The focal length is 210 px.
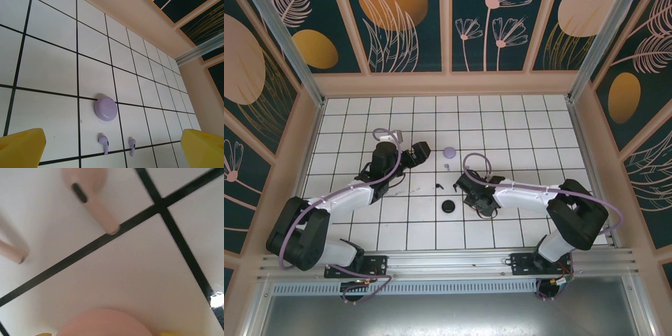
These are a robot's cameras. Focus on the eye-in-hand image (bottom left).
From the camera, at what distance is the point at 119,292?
0.092 meters

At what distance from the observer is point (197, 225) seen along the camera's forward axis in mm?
83

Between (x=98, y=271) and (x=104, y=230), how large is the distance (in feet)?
0.062

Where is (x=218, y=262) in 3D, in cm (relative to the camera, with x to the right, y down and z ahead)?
(4.2, 0.4, 8.4)

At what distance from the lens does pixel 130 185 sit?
8.5 cm

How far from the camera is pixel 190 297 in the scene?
0.088 meters

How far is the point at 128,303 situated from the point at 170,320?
0.78 inches

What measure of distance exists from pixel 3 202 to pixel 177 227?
77mm

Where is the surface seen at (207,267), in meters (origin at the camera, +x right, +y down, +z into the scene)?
(0.038, 0.006, 0.085)

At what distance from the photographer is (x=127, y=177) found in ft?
0.277

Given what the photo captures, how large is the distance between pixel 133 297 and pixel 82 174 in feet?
0.177

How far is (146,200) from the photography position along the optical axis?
0.085 m

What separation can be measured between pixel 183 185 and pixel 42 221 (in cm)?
6.0

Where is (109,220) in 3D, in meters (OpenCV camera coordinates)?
(-0.001, -0.012, 0.083)

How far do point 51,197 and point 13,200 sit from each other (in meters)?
0.018

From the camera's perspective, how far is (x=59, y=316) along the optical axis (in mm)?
99

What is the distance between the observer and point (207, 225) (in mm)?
83

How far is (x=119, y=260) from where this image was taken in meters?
0.090
